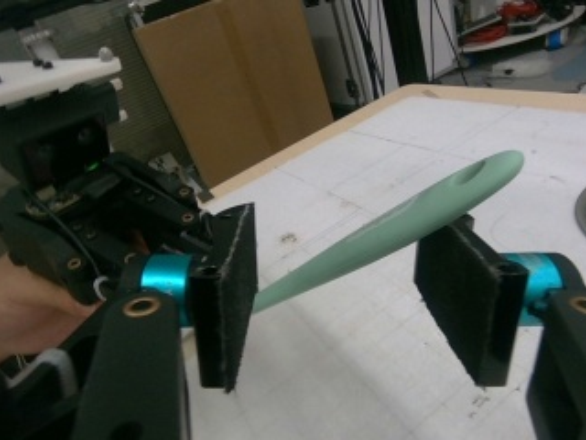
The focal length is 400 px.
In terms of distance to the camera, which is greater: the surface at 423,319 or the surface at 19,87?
the surface at 423,319

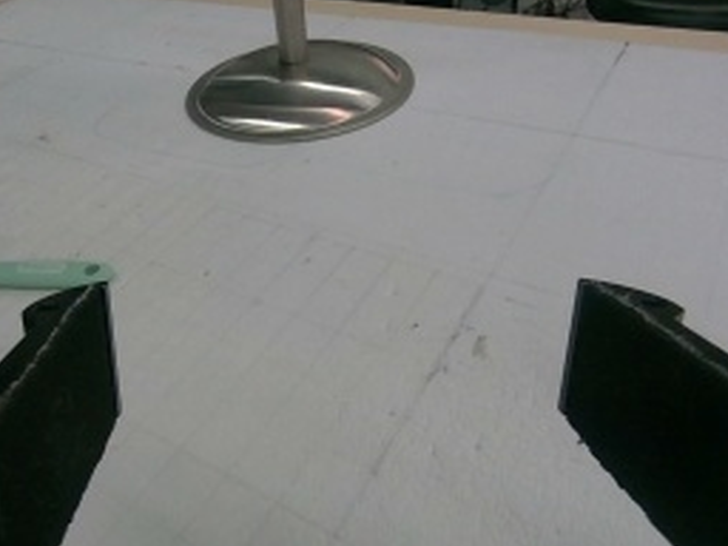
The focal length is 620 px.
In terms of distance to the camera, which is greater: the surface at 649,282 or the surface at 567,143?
the surface at 567,143

